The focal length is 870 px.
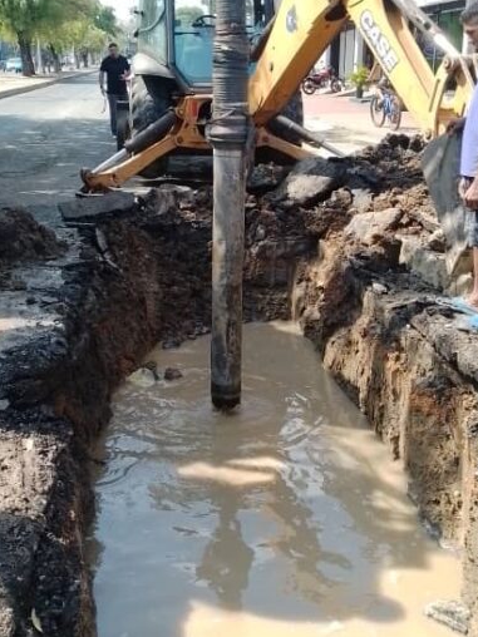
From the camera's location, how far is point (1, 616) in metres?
2.89

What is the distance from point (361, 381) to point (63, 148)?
27.7 feet

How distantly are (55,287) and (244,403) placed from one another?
1.56 meters

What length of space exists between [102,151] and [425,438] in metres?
8.98

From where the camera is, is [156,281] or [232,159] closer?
[232,159]

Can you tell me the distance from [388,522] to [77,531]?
1.84 m

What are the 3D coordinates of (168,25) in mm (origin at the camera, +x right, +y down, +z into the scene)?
(-707, -2937, 8717)

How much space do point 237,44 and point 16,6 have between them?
1590 inches

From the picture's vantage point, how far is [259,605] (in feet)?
13.6

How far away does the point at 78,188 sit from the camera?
31.2 feet

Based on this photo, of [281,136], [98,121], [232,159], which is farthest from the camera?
[98,121]

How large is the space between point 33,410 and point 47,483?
69cm

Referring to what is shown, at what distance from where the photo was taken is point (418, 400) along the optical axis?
505cm

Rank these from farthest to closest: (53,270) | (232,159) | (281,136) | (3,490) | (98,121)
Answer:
(98,121) > (281,136) > (53,270) > (232,159) > (3,490)

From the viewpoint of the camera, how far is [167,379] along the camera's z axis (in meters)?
6.61

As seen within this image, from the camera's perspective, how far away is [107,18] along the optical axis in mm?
79041

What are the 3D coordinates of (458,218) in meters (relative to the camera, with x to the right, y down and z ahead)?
(1.42, -0.65, 5.69)

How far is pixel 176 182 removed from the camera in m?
9.21

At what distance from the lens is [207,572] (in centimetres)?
438

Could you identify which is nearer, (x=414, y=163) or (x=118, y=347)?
(x=118, y=347)

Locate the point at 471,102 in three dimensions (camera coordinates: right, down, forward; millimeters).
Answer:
(1268, -1185, 4813)

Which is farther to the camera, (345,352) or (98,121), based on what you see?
(98,121)

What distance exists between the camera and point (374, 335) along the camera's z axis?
5.89 meters
